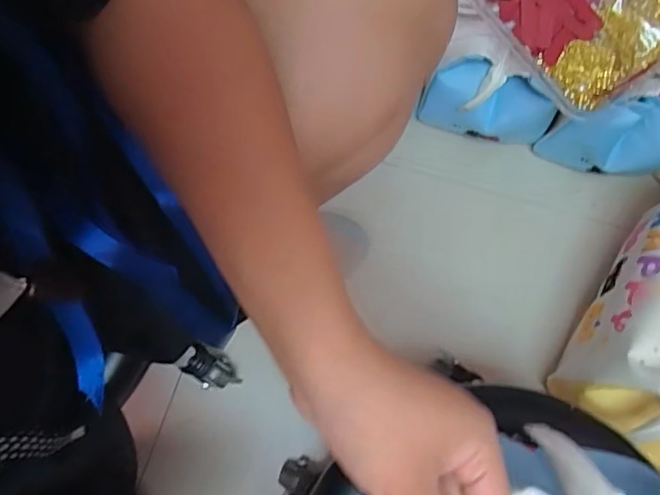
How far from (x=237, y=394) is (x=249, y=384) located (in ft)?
0.052

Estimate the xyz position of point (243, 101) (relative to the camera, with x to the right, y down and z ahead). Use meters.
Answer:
(-0.041, -0.070, 0.262)

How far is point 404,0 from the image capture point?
299 mm

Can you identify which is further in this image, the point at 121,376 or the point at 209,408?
the point at 209,408

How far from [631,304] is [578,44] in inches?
10.66

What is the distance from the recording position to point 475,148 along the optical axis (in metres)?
0.716

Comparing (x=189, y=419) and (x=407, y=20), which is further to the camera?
(x=189, y=419)

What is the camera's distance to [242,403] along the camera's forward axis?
2.142 ft

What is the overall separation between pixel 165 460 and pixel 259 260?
45.3cm

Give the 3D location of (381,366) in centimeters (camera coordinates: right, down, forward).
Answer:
(2.4, 5.3, 26.2)

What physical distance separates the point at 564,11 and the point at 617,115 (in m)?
0.125

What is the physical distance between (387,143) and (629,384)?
1.036 ft

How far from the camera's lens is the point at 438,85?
0.615m

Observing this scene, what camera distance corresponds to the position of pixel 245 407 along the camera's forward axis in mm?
652

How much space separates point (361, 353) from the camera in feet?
0.851

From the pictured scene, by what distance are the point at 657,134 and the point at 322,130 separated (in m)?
0.408

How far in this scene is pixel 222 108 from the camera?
0.868 feet

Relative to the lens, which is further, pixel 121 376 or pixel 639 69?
pixel 639 69

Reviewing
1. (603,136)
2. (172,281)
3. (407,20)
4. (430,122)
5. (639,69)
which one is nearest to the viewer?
(407,20)

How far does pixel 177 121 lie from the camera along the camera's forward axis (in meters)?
0.276

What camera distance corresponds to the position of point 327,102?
0.341 m

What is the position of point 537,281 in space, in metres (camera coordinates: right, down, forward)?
(0.275, 0.042, 0.734)

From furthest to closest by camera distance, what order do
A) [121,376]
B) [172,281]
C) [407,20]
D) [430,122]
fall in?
[430,122], [121,376], [172,281], [407,20]
